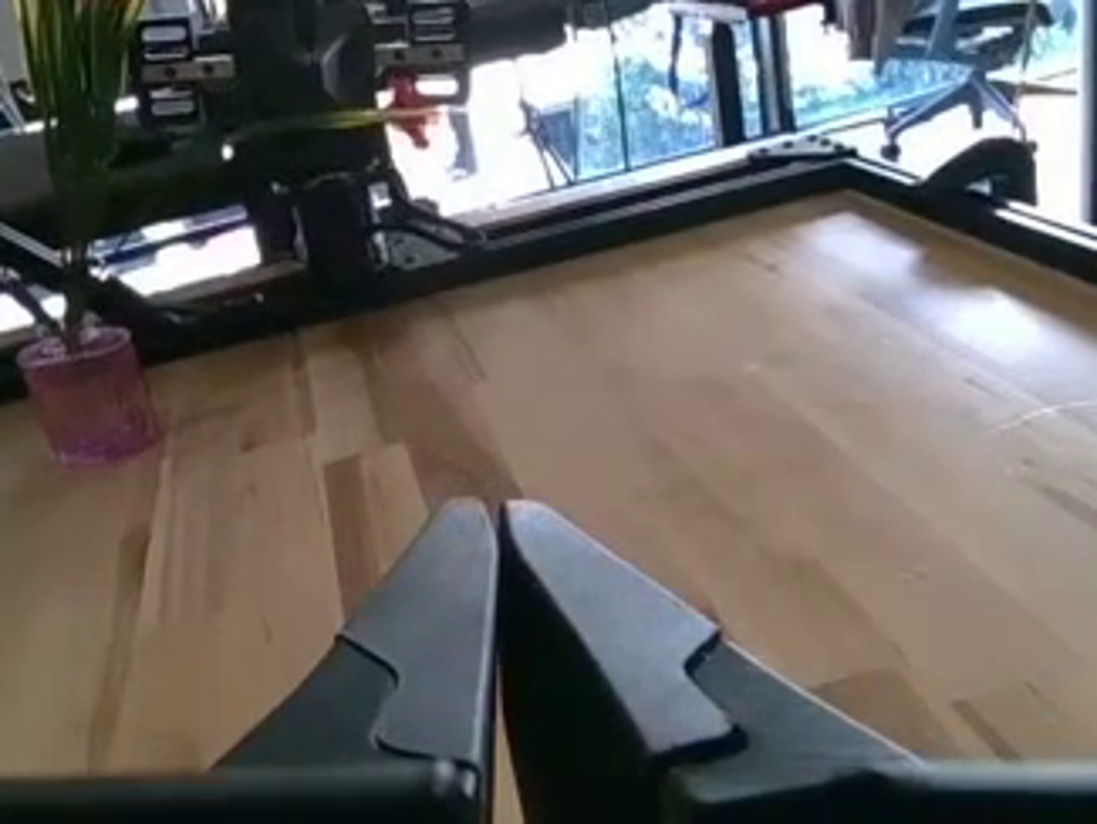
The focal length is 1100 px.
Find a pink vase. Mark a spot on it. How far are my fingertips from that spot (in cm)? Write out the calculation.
Where the fingertips would meet: pixel (515, 544), depth ≈ 10.9 cm
Pink vase: pixel (92, 396), depth ≈ 61.3 cm
Forward = object depth − fingertip depth = 61.3 − 10.9 = 50.4 cm
Right of the fingertips ≈ -18.7 cm
Down from the fingertips ≈ 0.3 cm
Distance = √(forward² + right² + down²) = √(50.4² + (-18.7)² + 0.3²) = 53.8 cm
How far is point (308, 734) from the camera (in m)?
0.062
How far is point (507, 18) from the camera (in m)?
0.619
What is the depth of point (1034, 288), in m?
0.575
